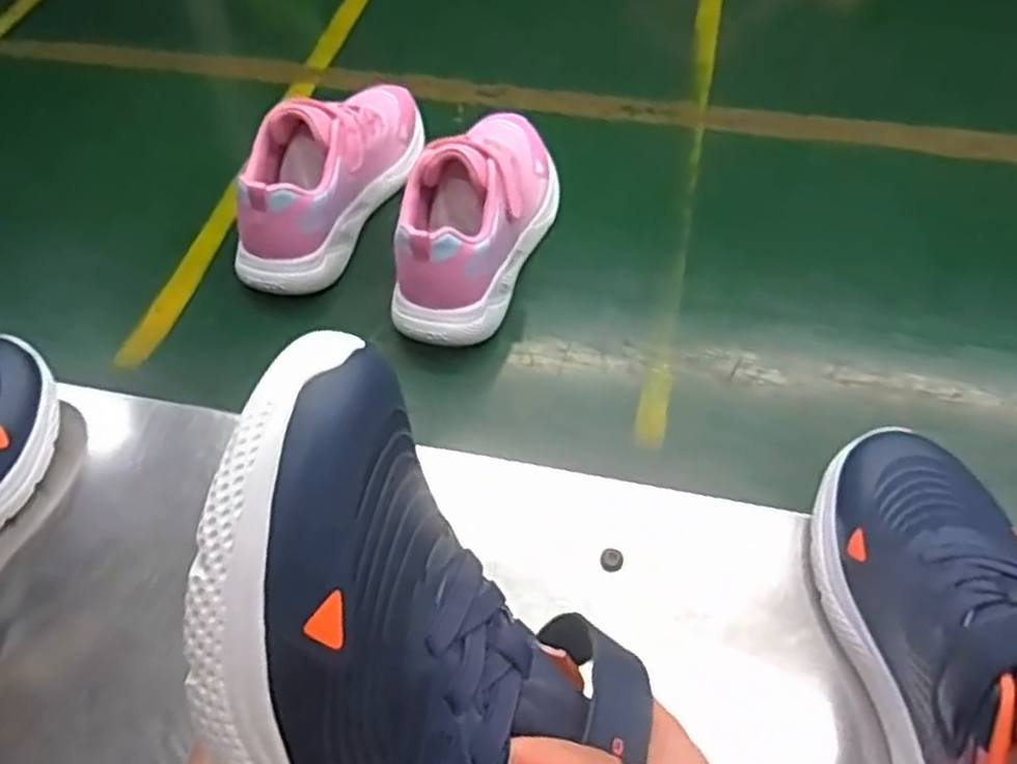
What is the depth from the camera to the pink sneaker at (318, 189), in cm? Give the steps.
Opposite edges: (381, 84), (272, 293)
Actual size across the view ≈ 17.5 cm
Apparent size = √((381 - 272)² + (293 - 84)²) = 236 px
Focal length ≈ 820 px
Distance = focal length · actual size / apparent size = 820 · 17.5 / 236 = 60.8 cm
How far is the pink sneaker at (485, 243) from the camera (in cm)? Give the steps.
Opposite edges: (523, 116), (408, 337)
Actual size across the view ≈ 17.4 cm
Apparent size = √((523 - 408)² + (337 - 116)²) = 249 px
Distance = focal length · actual size / apparent size = 820 · 17.4 / 249 = 57.3 cm
